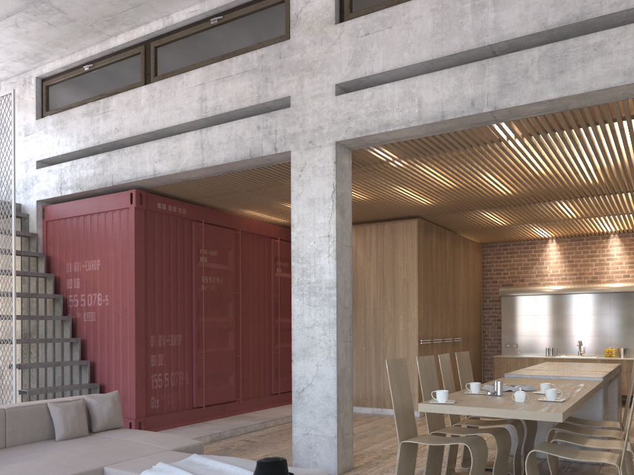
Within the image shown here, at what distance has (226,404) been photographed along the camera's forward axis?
848 centimetres

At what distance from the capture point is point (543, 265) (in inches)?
480

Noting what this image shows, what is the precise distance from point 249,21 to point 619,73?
152 inches

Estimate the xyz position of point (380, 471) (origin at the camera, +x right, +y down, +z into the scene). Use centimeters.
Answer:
(64, 233, 555)

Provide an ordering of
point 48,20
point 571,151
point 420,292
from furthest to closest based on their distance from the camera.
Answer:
point 420,292 → point 48,20 → point 571,151

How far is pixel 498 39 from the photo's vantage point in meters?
5.15

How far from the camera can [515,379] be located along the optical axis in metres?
6.07

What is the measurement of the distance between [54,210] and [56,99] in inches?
60.6

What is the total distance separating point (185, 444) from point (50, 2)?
17.3 feet

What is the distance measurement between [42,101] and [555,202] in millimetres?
7531

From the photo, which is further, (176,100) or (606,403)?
(176,100)

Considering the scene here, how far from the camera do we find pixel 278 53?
6371mm

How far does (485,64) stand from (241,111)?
2.68 meters

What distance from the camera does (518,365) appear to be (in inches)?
438

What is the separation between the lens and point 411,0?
5628mm

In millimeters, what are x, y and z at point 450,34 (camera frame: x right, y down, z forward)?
(1157, -1733, 5384)

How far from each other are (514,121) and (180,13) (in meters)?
4.09

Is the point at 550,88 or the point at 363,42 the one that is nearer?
the point at 550,88

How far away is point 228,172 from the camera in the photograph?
274 inches

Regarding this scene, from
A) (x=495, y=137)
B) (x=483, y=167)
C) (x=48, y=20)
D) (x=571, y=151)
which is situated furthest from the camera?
(x=48, y=20)

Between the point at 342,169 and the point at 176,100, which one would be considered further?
the point at 176,100

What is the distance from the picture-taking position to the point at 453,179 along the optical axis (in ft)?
24.3

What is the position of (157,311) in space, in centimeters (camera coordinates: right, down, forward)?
(-209, 97, 758)
